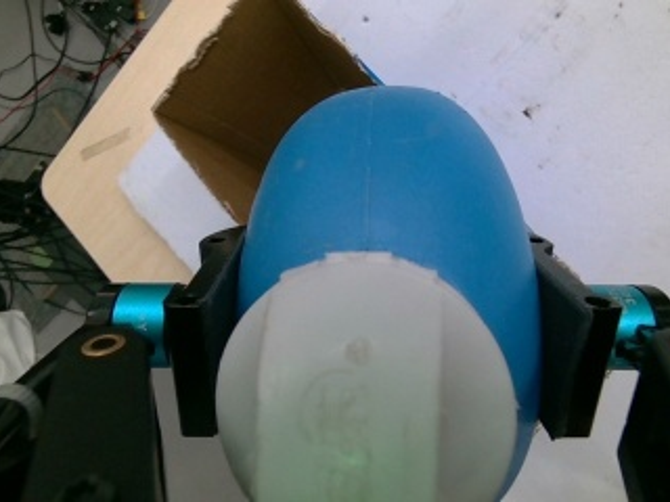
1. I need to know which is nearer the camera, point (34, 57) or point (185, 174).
Of point (34, 57) and point (185, 174), the shallower in depth is point (185, 174).
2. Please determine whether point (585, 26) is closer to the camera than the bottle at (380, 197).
No
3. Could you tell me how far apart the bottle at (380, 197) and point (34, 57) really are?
The distance of the bottle at (380, 197) from point (34, 57) is about 164.6cm.
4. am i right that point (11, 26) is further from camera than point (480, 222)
Yes
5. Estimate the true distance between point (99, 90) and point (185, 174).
The straight-line distance between point (99, 90) and point (185, 174) is 104.5cm.
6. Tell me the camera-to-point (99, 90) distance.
Point (99, 90) sits 126.1cm from the camera.
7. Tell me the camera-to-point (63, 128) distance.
The estimated depth of point (63, 128) from the camera is 129.7cm.
